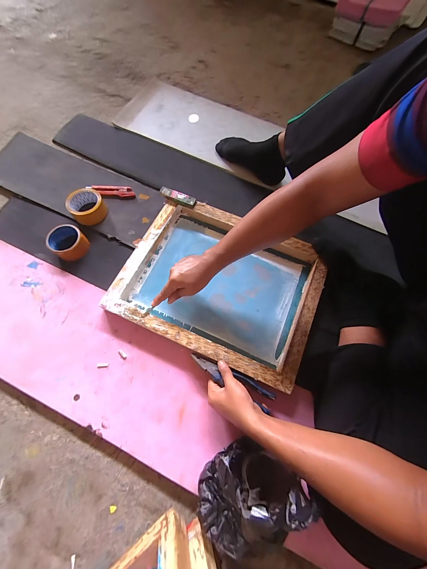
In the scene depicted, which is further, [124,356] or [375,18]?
[375,18]

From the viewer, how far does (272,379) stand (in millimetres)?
480

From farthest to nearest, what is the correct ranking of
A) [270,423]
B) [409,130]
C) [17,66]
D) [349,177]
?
[17,66] → [270,423] → [349,177] → [409,130]

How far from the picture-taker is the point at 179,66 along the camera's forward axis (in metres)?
0.90

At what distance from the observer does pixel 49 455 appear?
463 mm

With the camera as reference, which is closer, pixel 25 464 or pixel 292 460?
pixel 292 460

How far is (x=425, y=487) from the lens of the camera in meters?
0.27

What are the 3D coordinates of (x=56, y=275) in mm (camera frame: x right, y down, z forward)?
(-410, -23, 585)

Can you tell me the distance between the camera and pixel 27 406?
1.615ft

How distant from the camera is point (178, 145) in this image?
73.3 cm

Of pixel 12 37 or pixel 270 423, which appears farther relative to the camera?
pixel 12 37

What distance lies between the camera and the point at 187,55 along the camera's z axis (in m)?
0.92

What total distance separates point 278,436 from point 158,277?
43.2 centimetres

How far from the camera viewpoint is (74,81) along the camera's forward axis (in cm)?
83.1

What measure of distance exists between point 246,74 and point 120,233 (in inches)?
32.14

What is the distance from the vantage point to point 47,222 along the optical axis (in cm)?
63.5

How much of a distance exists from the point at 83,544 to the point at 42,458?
17.2cm

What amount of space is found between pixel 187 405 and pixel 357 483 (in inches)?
12.48

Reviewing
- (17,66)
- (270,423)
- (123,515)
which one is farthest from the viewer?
(17,66)

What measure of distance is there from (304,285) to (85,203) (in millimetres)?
658

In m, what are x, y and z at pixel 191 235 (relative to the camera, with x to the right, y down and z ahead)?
(-0.062, -0.138, 0.632)

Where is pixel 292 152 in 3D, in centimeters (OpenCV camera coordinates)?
(18.6, -31.1, 52.7)

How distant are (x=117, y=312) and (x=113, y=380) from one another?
0.497 feet
